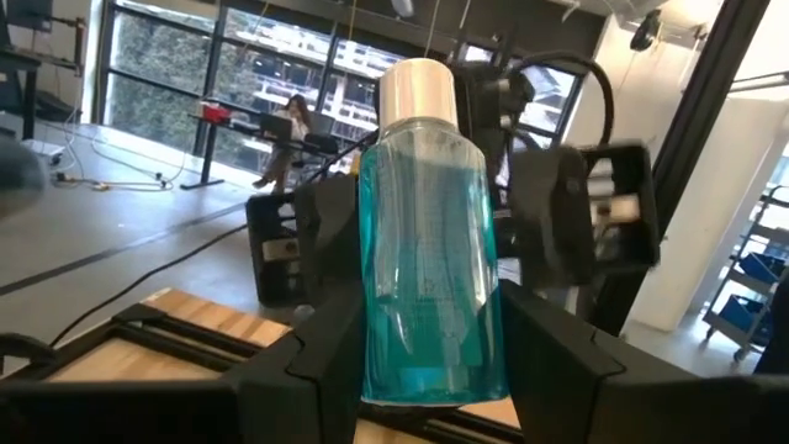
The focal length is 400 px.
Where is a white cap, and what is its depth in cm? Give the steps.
Location: (417, 82)
Edges: (379, 95), (453, 91)
Apparent size = sqrt((453 - 379)^2 + (95 - 91)^2) = 74 px
Actual size ≈ 2.1 cm
Distance from the camera = focal length * actual size / apparent size = 400 * 2.1 / 74 = 11.4 cm
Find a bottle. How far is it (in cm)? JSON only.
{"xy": [434, 361], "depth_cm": 8.6}
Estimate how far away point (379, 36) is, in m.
4.481
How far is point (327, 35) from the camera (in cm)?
448.6
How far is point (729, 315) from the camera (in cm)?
385.7
